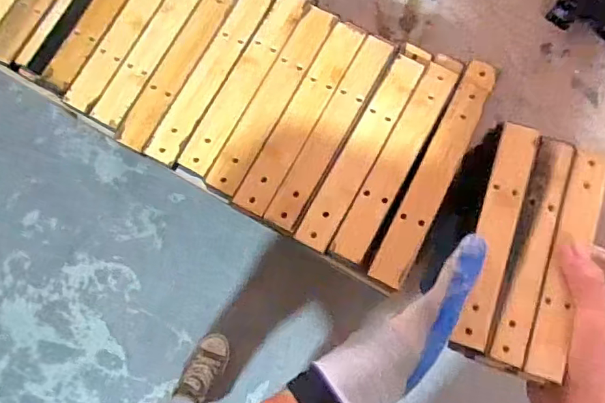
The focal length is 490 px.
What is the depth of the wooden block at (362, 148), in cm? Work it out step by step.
Endpoints: (416, 48), (308, 247)
Real size ≈ 18.6 cm
Size in pixels = √((416 - 308)² + (247 - 48)²) = 226 px
Distance = focal length × real size / size in pixels = 490 × 18.6 / 226 = 40.3 cm
